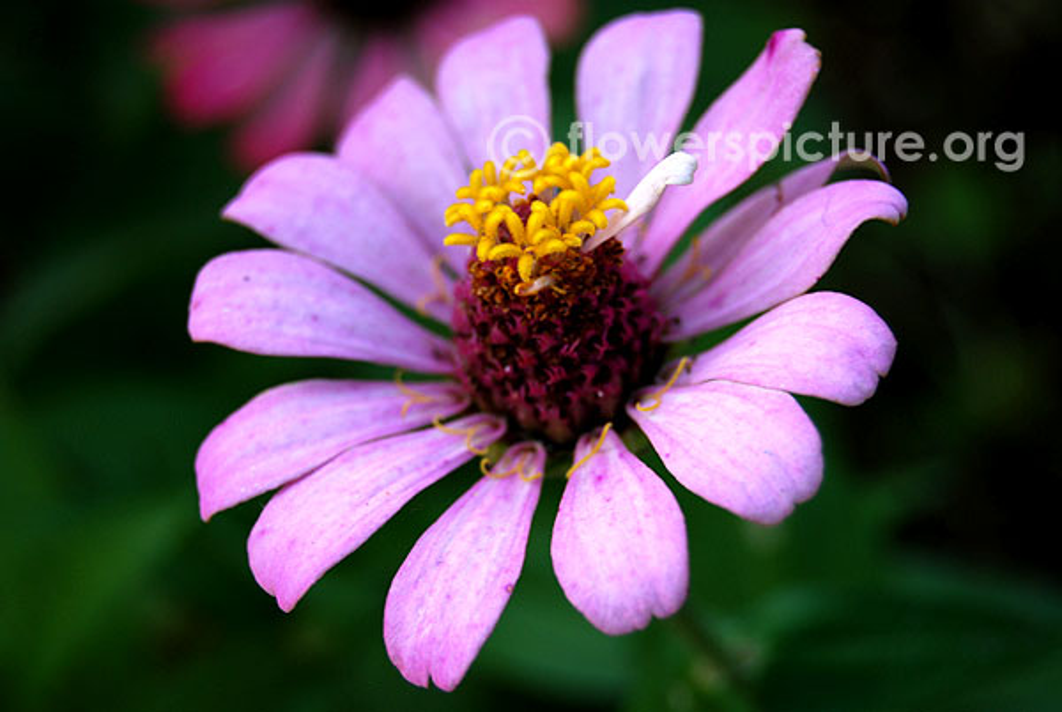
Checking: how far is the pink zinnia flower located at 535,335 from pixel 514,43, in cm? 2.8 cm
Would you say the pink zinnia flower located at 535,335 sits under 20 cm away from the camera? Write 1 for yes and 0 for no. 1
Could you work out the distance between the yellow stamen cluster located at 547,208 and the pink petal located at 308,431, in cm? 2.5 cm
Depth estimate for the pink petal located at 308,431, please. Report lengths in cm. 13.0 cm
Hey, which is nearer the camera, pixel 292,314 or pixel 859,374? pixel 859,374
distance camera the yellow stamen cluster located at 547,208
Report lengths in cm. 12.9 cm
i need the depth for pixel 514,43
Report lengths in cm. 14.5 cm
How far is pixel 859,374 to pixel 292,314, in cm? 4.7 cm
